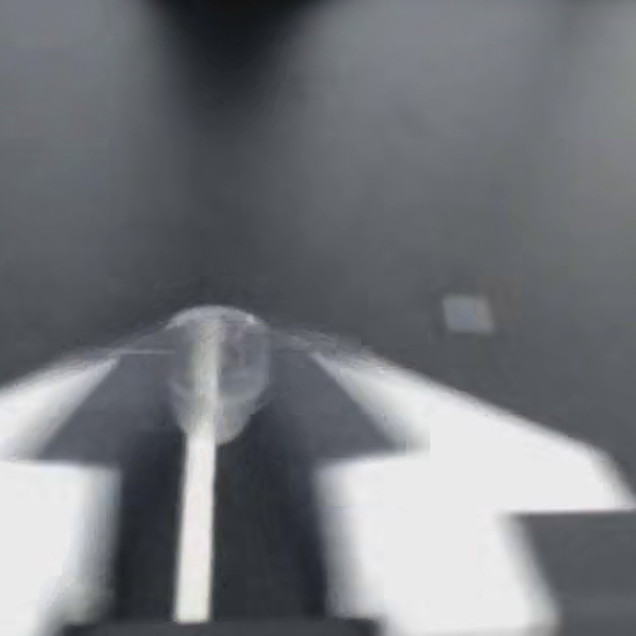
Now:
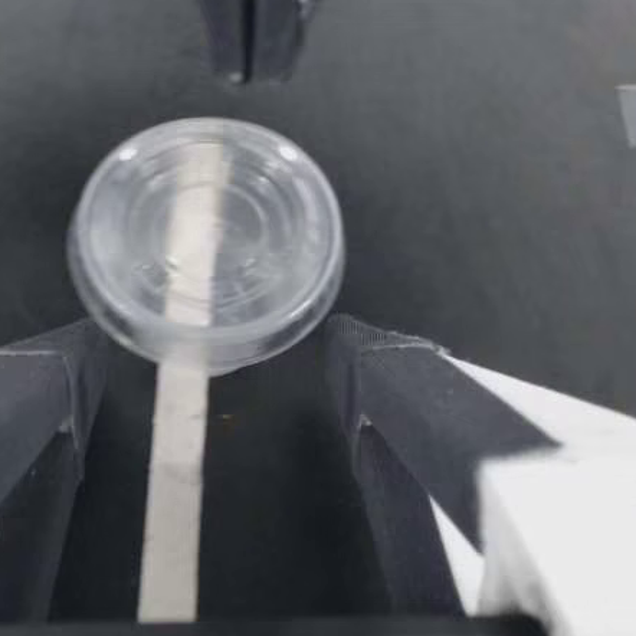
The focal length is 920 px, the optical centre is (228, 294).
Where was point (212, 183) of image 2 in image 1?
[216, 339]
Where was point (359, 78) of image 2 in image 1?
[296, 295]
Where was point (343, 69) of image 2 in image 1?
[287, 291]
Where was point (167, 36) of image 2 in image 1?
[191, 274]
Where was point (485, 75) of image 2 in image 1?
[367, 293]
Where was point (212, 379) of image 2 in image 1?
[217, 445]
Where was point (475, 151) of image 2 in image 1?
[360, 332]
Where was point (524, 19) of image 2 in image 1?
[389, 263]
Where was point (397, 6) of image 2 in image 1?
[318, 257]
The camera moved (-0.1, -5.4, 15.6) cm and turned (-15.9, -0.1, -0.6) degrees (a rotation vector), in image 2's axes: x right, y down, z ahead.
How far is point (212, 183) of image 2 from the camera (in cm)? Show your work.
Match in image 1: (216, 339)
Lens distortion: small
Corrected for the turn = (216, 339) rotated by (15.9, 0.1, 0.6) degrees = (218, 80)
Disparity in y = 80 − 183 = -103 px
Pixels from centre = 80 − 294 = -214 px
Depth = (focal length × move down − pixels from centre × move ahead) / disparity = (920 × (-5.4) − (-214) × 15.6) / (-103) = (-4968 − (-3338.4)) / (-103) = -1629.6 / (-103) = 15.8 cm
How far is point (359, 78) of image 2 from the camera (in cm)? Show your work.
Match in image 1: (296, 295)
Lens distortion: small
Corrected for the turn = (296, 295) rotated by (15.9, 0.1, 0.6) degrees = (302, 34)
Disparity in x = 302 − 359 = -57 px
Pixels from centre = 302 − 228 = 74 px
Depth = (focal length × move right − pixels from centre × move ahead) / disparity = (920 × (-0.1) − 74 × 15.6) / (-57) = (-92 − 1154.4) / (-57) = -1246.4 / (-57) = 21.9 cm
